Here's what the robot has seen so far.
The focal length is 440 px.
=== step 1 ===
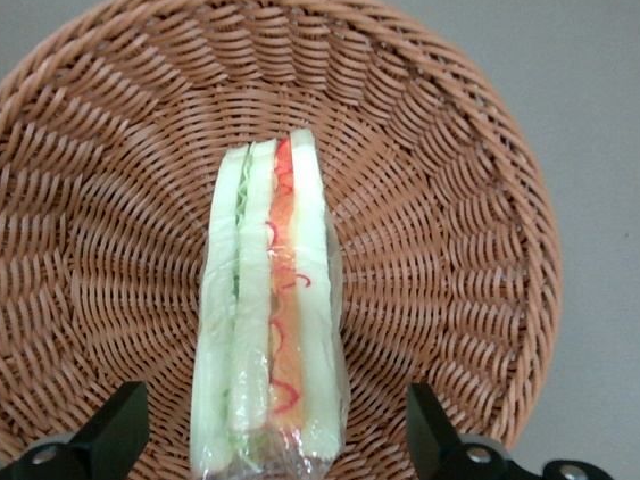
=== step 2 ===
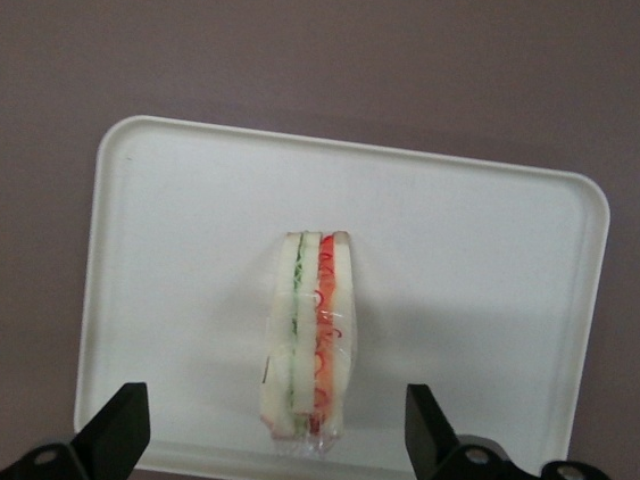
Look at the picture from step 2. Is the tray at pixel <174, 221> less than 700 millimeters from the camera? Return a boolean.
true
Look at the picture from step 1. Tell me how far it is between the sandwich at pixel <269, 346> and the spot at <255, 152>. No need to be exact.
A straight line from the sandwich at pixel <269, 346> to the spot at <255, 152> would be 101 millimeters long.
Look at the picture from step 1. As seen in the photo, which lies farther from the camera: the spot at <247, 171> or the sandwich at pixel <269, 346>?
When the spot at <247, 171> and the sandwich at pixel <269, 346> are compared by camera distance, the farther is the spot at <247, 171>.
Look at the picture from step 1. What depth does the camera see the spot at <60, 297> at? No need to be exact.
The z-distance from the camera to the spot at <60, 297> is 245 millimeters.
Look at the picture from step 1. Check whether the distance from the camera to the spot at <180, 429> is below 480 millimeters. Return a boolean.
true
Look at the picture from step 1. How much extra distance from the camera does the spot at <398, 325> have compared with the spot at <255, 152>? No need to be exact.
How much farther the spot at <398, 325> is than the spot at <255, 152> from the camera: 34 millimeters.
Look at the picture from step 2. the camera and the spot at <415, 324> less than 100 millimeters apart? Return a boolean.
false
